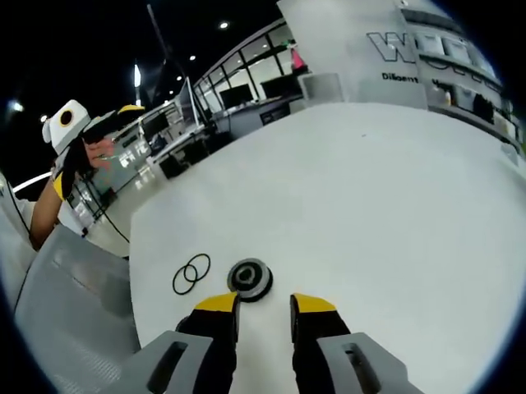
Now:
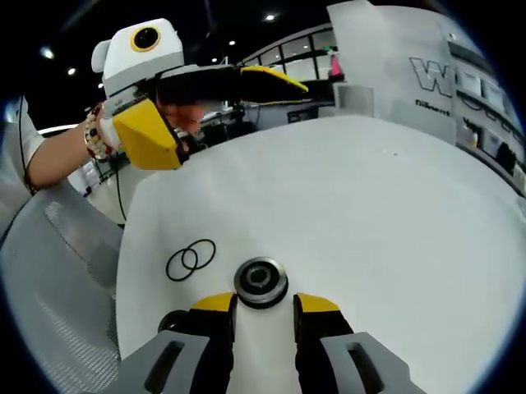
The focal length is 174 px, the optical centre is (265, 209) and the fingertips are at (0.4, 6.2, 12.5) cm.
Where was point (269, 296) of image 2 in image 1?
[256, 290]
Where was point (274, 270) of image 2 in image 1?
[258, 267]
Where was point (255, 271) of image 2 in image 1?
[242, 271]
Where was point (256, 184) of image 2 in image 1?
[236, 194]
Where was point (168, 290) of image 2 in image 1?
[178, 304]
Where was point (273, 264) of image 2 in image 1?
[256, 263]
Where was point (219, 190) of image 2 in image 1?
[205, 207]
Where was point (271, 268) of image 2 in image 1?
[255, 266]
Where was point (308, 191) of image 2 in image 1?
[284, 191]
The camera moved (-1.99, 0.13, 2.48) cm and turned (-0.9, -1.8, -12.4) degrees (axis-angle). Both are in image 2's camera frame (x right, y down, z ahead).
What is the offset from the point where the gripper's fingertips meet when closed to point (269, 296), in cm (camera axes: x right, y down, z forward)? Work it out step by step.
Same point in image 1: (256, 290)
Lens distortion: too large to triangulate
Depth by eye ≈ 11.5 cm
Right of the camera ≈ 0.3 cm
Down from the camera ≈ 6.3 cm
From the fingertips = (right, down, depth) − fingertips = (0.3, 6.3, 11.5) − (0.4, 6.2, 12.5) = (-0.1, 0.1, -1.0) cm
Between the fingers? yes
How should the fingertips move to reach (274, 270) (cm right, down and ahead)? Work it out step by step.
Same point in image 1: (258, 267)
Lens distortion: too large to triangulate
Depth by eye ≈ 13.1 cm
Right of the camera ≈ 0.8 cm
Down from the camera ≈ 4.8 cm
From the fingertips = (right, down, depth) − fingertips = (0.8, 4.8, 13.1) − (0.4, 6.2, 12.5) = (0.4, -1.4, 0.6) cm
Between the fingers? maybe
